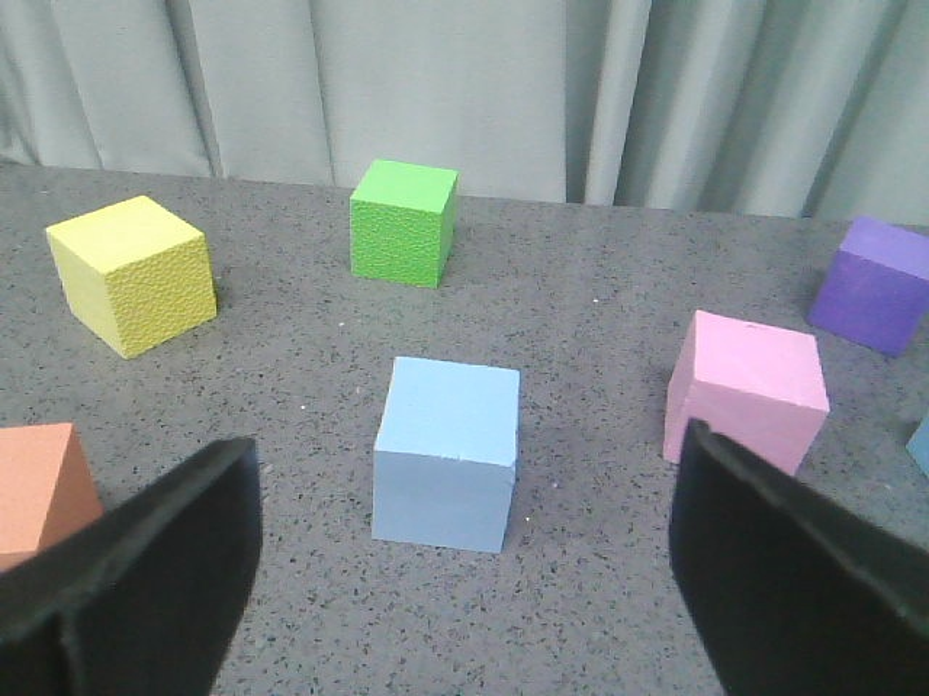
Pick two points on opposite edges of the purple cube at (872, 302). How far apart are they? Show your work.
Real span ≈ 8.0 cm
Edges: (856, 341), (902, 230)
Span in pixels = √((902 - 856)² + (341 - 230)²) = 120 px
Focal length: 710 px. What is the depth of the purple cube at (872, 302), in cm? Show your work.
Distance from the camera = focal length · real span / span in pixels = 710 · 8.0 / 120 = 47.3 cm
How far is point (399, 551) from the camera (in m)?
0.324
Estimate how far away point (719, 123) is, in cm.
60.3
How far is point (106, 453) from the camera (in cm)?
35.4
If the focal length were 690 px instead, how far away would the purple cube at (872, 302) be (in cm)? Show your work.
Distance from the camera = focal length · real span / span in pixels = 690 · 8.0 / 120 = 46.0 cm
